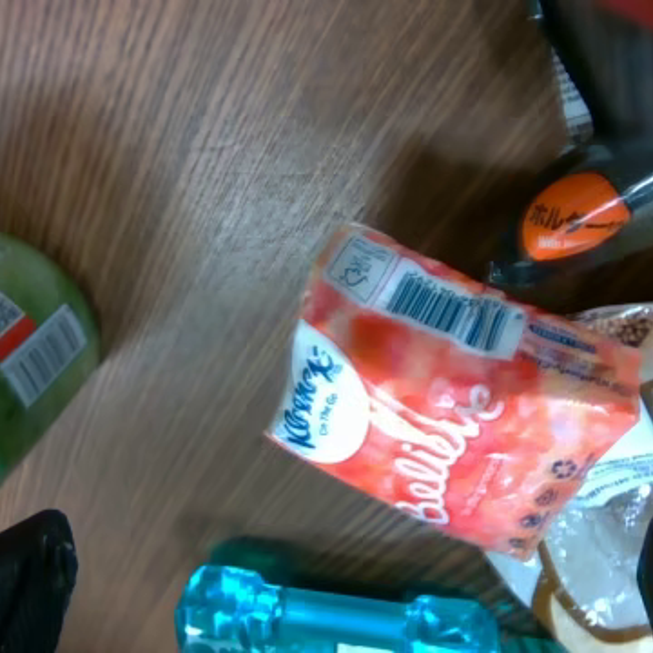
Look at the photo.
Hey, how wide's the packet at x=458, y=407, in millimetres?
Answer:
That'd be about 67 millimetres.
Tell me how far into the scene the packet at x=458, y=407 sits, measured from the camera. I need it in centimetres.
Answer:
About 11.7 centimetres.
